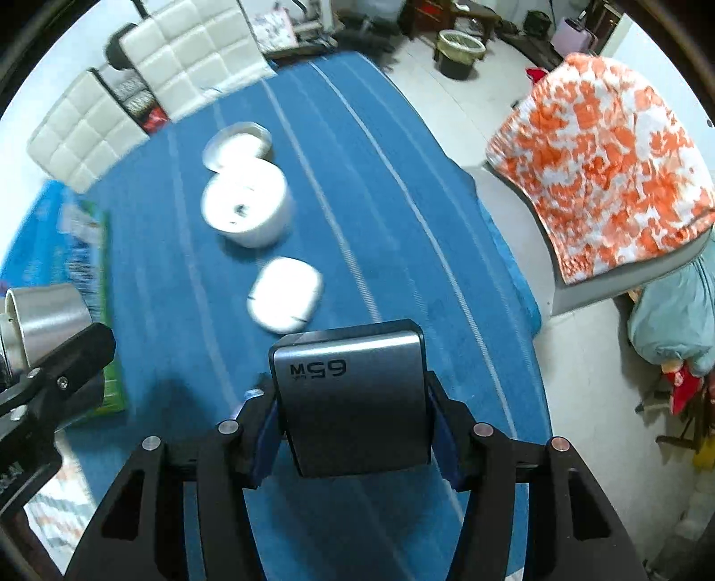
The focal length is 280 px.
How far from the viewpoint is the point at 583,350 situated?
2.844ft

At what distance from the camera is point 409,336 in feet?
0.30

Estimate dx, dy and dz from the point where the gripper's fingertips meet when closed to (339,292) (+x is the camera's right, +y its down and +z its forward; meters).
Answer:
(-0.012, -0.045, 0.078)

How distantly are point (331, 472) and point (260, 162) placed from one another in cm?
21.3

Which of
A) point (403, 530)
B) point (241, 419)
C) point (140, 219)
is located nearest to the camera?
point (241, 419)

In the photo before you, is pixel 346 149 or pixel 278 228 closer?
pixel 278 228

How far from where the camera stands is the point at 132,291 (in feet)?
0.71

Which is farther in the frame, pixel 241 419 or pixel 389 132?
pixel 389 132

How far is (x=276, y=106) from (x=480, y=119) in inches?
51.38

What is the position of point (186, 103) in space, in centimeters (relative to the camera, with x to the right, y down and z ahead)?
(-58.3, -69.8, 63.1)

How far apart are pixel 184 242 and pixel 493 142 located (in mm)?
610

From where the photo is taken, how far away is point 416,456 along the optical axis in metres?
0.09

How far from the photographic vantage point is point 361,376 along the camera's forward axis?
0.306ft

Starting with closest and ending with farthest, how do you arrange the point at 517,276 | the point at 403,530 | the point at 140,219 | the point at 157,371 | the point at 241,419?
the point at 241,419 → the point at 403,530 → the point at 157,371 → the point at 140,219 → the point at 517,276

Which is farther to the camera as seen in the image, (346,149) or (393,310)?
(346,149)

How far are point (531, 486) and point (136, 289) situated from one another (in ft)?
1.08

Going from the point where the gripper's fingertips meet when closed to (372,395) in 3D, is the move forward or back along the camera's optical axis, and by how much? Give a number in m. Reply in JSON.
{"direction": "back", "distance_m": 0.036}

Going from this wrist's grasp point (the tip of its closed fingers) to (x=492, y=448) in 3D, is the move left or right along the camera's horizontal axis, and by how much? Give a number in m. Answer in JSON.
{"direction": "right", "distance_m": 0.039}

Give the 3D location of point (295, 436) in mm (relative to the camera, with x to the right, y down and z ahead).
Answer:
(-23, 52, 98)

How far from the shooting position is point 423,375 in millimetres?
93

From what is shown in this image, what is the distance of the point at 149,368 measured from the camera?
204 millimetres

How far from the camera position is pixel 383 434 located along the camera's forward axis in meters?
0.09

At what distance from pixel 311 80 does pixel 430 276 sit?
0.27 meters

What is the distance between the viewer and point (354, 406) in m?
0.09

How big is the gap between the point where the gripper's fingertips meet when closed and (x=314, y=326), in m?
0.08

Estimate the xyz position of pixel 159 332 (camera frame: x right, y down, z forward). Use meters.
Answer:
(-0.180, 0.027, 0.209)

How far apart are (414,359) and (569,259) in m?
0.56
